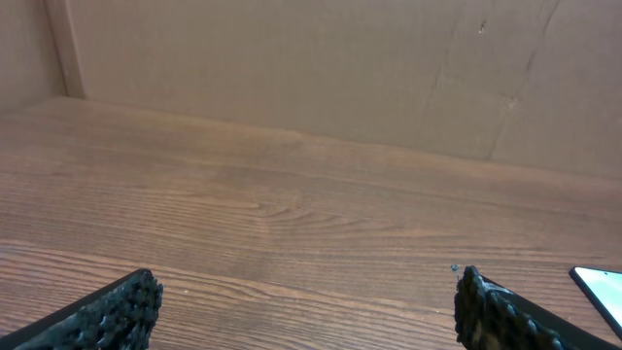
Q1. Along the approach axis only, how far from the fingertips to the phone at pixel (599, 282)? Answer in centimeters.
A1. That'd be 19.0 centimeters.

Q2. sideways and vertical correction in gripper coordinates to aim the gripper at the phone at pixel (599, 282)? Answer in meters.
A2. Go 0.319 meters right and 0.187 meters down.

